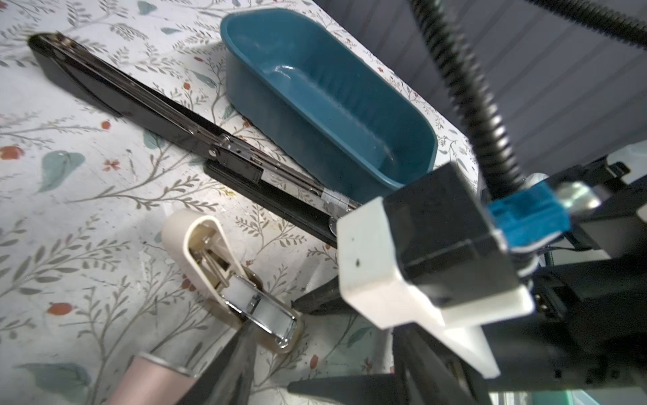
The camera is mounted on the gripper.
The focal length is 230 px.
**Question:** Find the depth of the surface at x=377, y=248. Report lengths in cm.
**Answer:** 6.7

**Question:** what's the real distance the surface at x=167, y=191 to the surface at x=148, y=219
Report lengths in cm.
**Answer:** 2.5

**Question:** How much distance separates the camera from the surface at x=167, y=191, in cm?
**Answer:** 17.7

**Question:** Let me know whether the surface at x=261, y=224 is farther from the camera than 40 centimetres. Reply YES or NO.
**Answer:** NO

